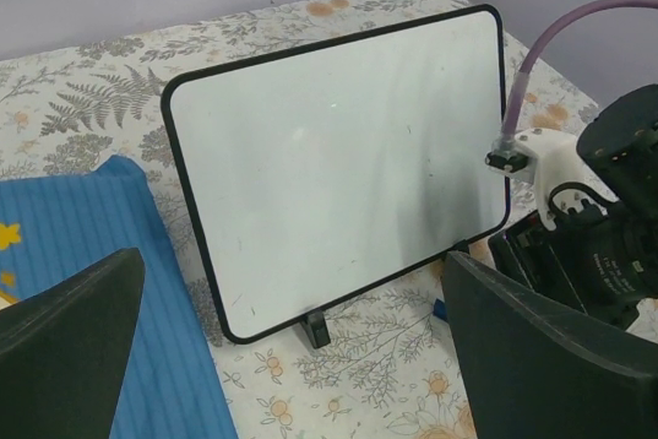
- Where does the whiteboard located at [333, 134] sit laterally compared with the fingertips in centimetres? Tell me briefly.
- 2.5 cm right, roughly.
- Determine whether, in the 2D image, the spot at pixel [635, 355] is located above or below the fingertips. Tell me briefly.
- In the 2D image, the spot at pixel [635, 355] is below the fingertips.
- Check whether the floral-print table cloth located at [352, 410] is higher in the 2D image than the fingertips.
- No.
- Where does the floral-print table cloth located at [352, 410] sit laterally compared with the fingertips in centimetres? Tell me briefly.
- 4.1 cm right, roughly.
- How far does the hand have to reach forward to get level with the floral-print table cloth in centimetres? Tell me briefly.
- Roughly 5.4 cm ahead of the tips.
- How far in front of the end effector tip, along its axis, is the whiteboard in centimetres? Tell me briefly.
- 20.8 cm along the approach axis.
